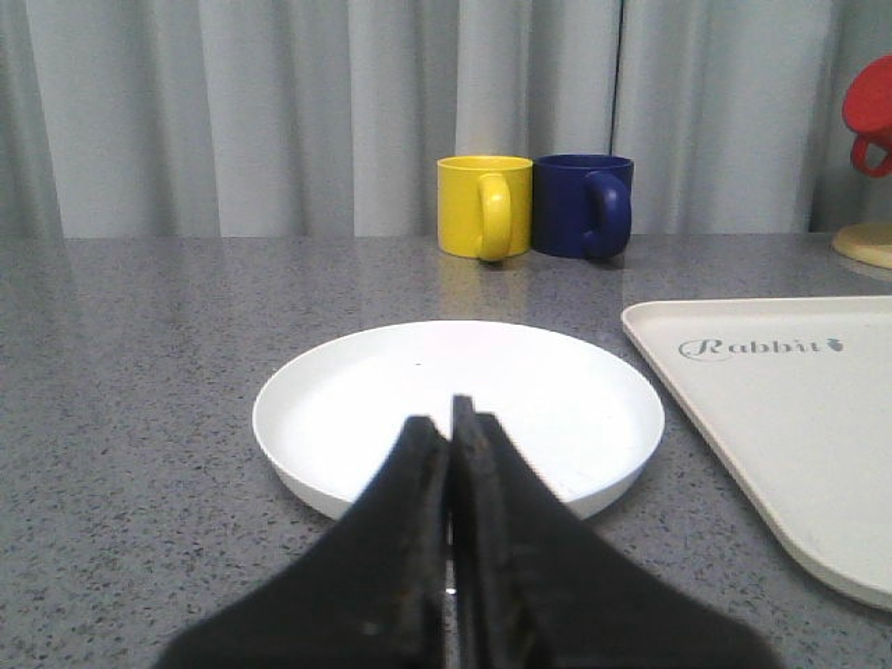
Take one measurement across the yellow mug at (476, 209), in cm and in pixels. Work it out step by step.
True size: about 8.3 cm
Opposite edges: (438, 209), (530, 209)
Size in pixels = 530 - 438 = 92 px
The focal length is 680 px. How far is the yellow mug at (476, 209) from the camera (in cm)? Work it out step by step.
Distance = focal length * true size / size in pixels = 680 * 8.3 / 92 = 61.3 cm
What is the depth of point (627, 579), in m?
0.069
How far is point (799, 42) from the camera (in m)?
0.626
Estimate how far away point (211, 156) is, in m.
0.681
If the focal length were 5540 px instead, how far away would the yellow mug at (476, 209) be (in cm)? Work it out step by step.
Distance = focal length * true size / size in pixels = 5540 * 8.3 / 92 = 499.8 cm
